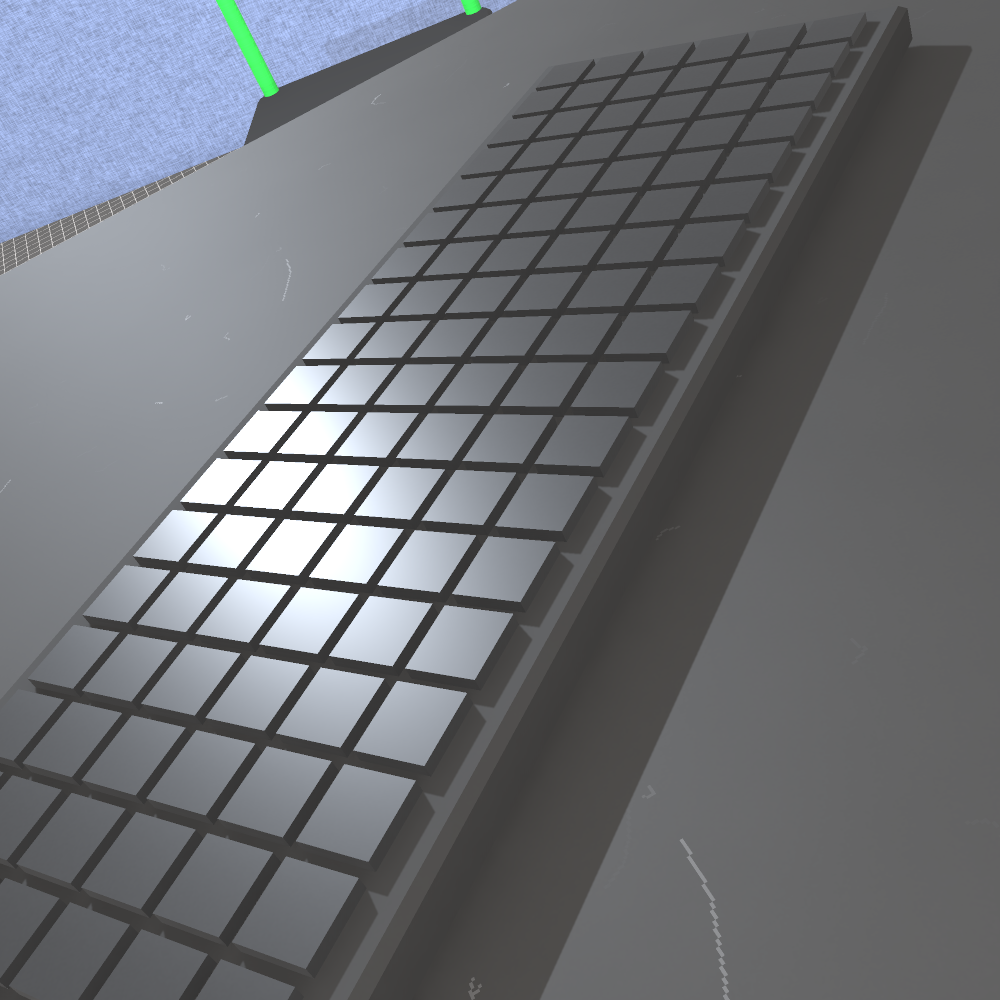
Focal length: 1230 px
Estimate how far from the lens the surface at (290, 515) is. 11.3 inches
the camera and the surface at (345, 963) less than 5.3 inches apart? no
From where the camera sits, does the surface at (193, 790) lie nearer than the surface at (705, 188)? yes
